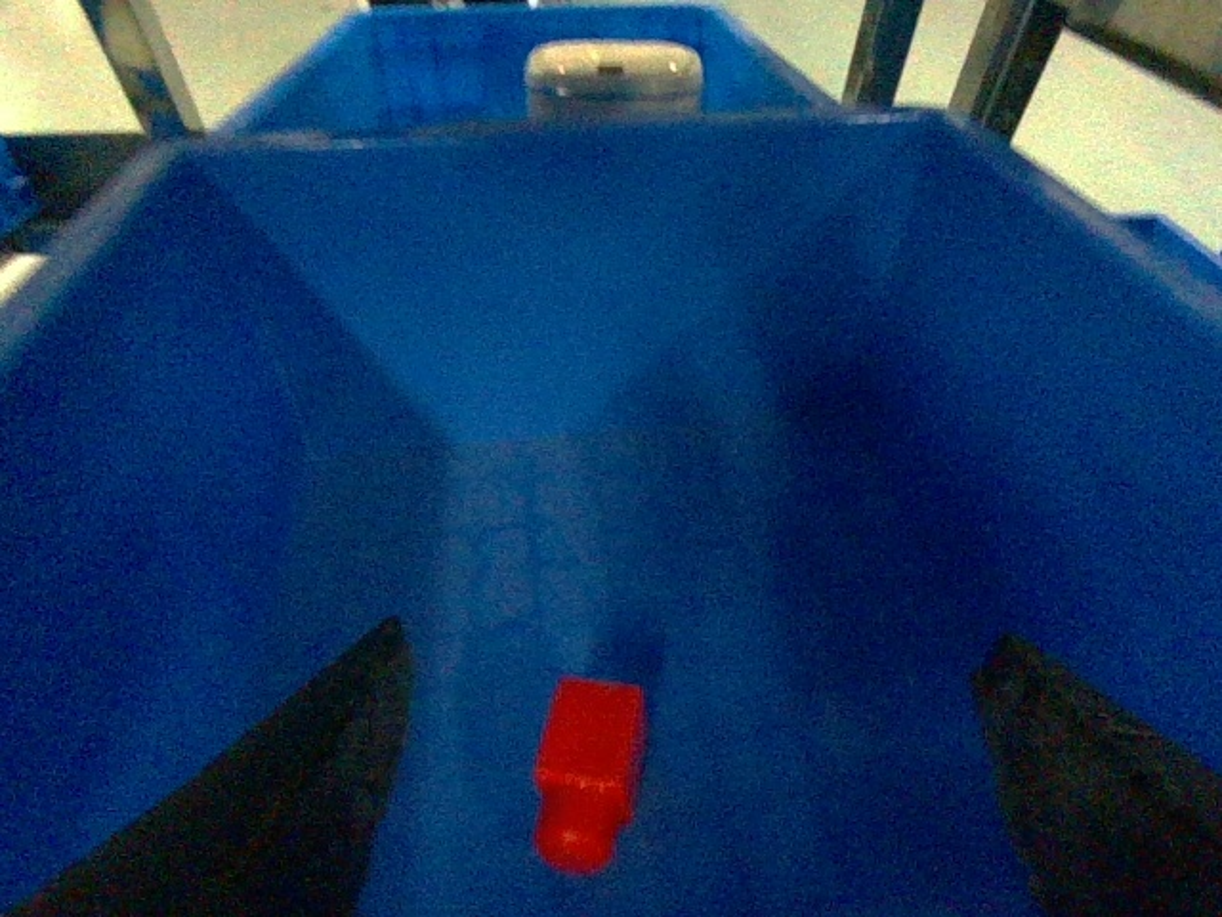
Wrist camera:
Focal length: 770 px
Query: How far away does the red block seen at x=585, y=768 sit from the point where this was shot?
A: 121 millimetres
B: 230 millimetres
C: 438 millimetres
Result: B
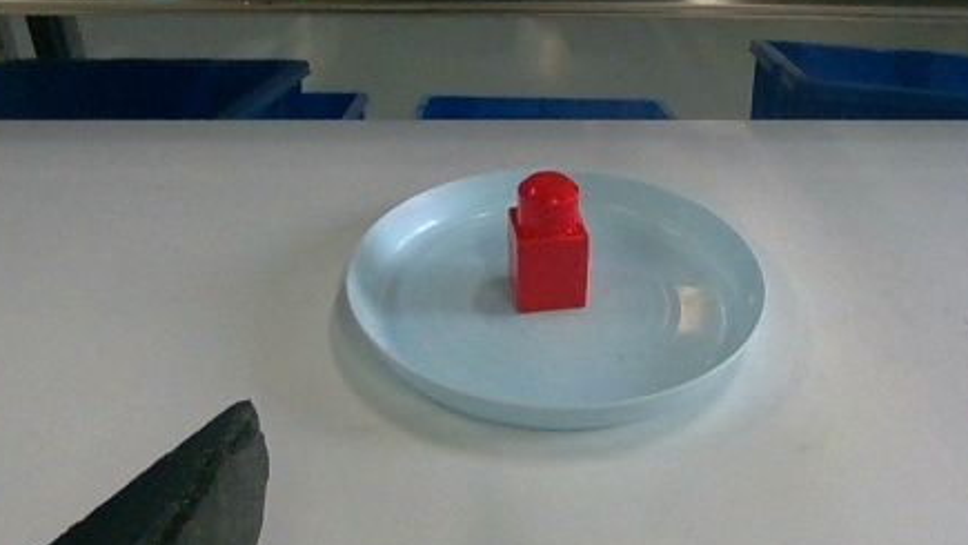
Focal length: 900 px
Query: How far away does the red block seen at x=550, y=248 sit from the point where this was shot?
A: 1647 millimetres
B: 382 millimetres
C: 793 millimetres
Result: B
